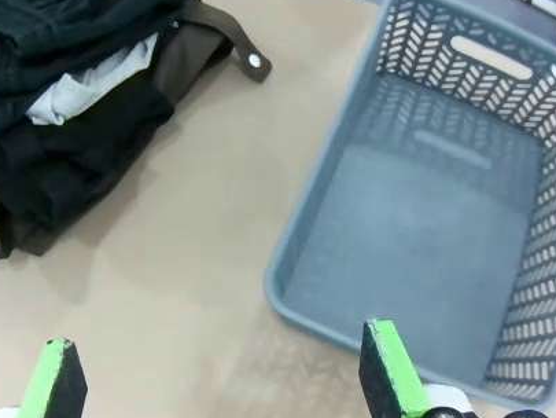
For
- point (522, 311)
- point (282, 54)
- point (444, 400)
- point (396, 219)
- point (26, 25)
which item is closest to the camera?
point (444, 400)

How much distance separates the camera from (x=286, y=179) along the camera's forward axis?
1.553 ft

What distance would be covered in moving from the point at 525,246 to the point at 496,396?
0.665ft

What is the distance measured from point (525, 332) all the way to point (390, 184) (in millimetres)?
186

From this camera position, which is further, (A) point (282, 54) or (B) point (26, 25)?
(A) point (282, 54)

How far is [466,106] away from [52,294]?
459 mm

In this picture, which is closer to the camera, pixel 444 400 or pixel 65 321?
pixel 444 400

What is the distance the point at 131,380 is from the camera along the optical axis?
0.410 metres

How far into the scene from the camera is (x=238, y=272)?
443 mm

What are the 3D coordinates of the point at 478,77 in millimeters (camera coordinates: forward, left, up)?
(457, -200, 129)

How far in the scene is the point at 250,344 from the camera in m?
0.423

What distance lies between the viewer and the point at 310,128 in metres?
0.491

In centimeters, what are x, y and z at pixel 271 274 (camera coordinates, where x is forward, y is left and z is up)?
(31.6, 0.4, -4.1)

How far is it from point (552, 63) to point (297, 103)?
0.256 m

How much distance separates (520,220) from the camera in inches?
18.20

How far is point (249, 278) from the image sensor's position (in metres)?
0.442

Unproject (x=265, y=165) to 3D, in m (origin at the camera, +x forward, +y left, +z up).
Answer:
(0.477, 0.012, 0.041)

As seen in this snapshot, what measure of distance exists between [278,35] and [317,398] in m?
0.375

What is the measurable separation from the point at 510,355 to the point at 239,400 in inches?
9.33

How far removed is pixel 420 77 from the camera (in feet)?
1.630

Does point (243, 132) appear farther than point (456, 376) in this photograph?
Yes

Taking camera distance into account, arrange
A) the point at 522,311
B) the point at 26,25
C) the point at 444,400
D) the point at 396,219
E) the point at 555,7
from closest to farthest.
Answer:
the point at 444,400 < the point at 26,25 < the point at 522,311 < the point at 396,219 < the point at 555,7

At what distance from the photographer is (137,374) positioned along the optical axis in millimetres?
411
